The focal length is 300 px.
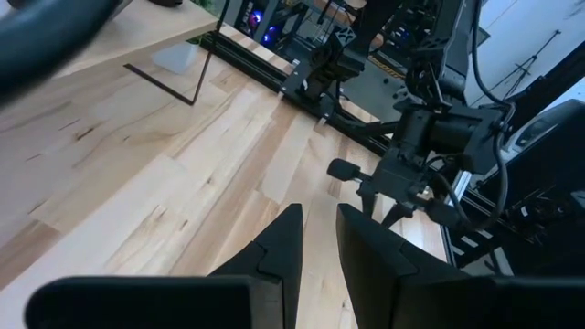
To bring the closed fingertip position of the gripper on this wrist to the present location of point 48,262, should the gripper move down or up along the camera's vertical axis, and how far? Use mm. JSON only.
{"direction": "down", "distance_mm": 63}

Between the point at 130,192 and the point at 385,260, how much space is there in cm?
33.6

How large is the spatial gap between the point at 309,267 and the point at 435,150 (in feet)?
0.726

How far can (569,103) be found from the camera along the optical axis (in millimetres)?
2593

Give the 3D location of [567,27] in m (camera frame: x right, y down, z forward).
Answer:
(3.013, -1.542, 3.246)

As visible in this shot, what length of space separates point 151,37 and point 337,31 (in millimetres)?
383

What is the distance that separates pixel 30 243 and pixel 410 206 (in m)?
0.416

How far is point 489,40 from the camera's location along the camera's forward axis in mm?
3484

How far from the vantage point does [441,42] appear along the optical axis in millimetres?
385

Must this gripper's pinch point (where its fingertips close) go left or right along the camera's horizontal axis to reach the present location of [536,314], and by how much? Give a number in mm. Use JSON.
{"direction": "right", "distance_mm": 20}

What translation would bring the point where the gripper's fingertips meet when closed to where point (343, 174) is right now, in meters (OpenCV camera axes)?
(0.061, -0.009, 0.324)

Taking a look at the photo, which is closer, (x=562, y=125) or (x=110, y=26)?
(x=110, y=26)

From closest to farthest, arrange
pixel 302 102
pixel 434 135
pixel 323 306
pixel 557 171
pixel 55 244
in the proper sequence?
pixel 55 244 < pixel 323 306 < pixel 434 135 < pixel 302 102 < pixel 557 171

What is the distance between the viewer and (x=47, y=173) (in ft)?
0.990

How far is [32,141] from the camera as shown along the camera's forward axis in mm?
316

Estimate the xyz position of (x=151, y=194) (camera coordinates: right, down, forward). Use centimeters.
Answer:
(-16.6, 3.1, 34.2)

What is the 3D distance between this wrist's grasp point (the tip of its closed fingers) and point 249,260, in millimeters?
49

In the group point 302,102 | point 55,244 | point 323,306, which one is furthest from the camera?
point 302,102

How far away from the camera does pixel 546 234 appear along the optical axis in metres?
0.678

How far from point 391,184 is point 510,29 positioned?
13.616ft

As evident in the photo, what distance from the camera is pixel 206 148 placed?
43.4 cm

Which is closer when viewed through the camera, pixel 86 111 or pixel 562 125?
pixel 86 111

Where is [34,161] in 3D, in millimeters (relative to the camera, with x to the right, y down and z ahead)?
(-269, -6, 303)

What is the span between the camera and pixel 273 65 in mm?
729

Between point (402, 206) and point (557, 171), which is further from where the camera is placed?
point (557, 171)

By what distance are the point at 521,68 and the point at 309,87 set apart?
4.133 m

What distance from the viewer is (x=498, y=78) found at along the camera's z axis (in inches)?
144.71
